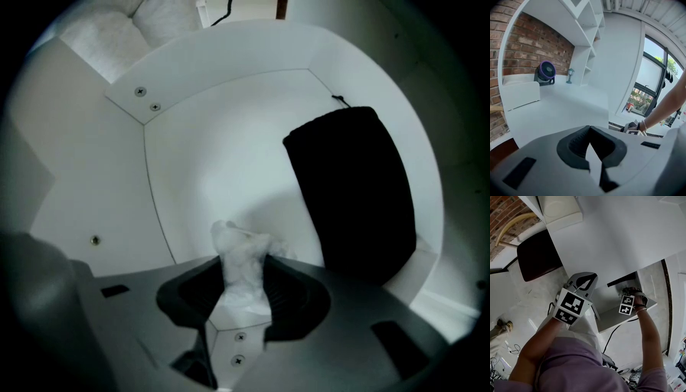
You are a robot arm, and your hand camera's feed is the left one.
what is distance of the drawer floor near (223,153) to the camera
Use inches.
4.6 inches.

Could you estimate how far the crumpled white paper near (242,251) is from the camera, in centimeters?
9.9 centimeters.

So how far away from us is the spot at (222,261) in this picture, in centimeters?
9.9 centimeters.

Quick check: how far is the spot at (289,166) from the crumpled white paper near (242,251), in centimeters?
9.4 centimeters.

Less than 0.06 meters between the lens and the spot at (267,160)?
No.

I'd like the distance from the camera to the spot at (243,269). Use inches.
3.8 inches.

